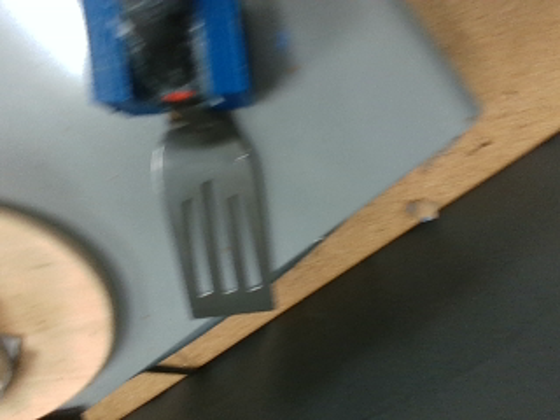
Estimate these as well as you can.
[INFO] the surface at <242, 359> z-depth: 51.7 centimetres
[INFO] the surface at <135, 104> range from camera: 17.7 centimetres
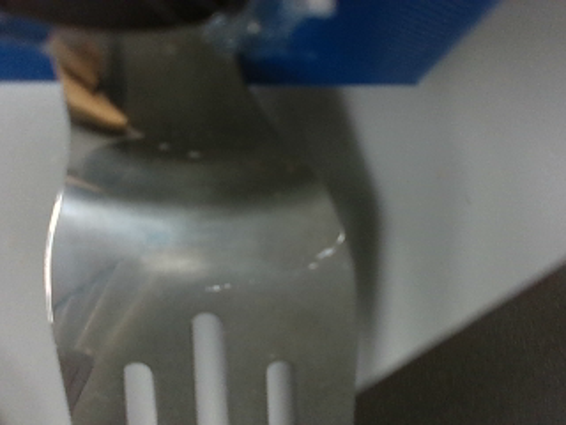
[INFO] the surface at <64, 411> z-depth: 10.8 centimetres
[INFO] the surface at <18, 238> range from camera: 9.2 centimetres
